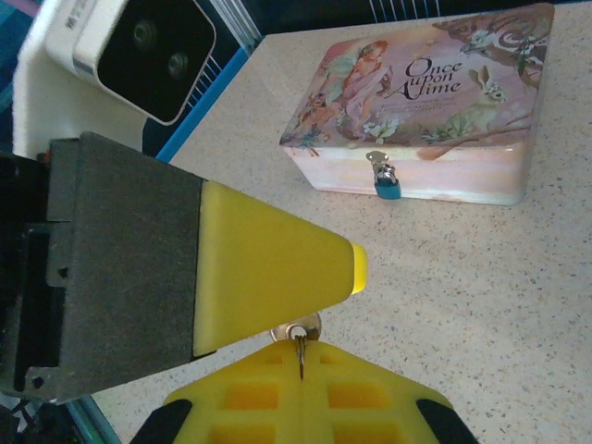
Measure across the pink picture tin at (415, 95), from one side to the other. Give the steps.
Real size ~ 19.2 cm
Edge pixels: (407, 196), (421, 27)
Size in pixels = sqrt((421 - 407)**2 + (196 - 27)**2) = 170 px
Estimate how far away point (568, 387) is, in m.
0.255
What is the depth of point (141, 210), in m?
0.073
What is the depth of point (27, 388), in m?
0.081
